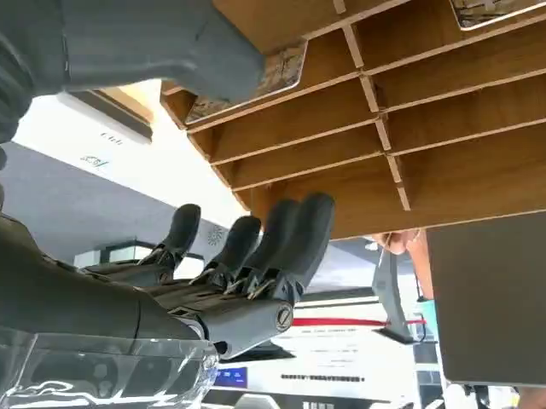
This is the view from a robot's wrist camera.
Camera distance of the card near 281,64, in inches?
6.3 in.
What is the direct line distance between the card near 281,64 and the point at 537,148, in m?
About 0.165 m apart.
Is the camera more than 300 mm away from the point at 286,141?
Nope
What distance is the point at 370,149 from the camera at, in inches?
The point at 370,149 sits about 8.2 in away.
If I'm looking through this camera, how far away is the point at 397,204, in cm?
Roughly 24.4 cm from the viewpoint.
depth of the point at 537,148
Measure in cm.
It's about 22.1 cm away.
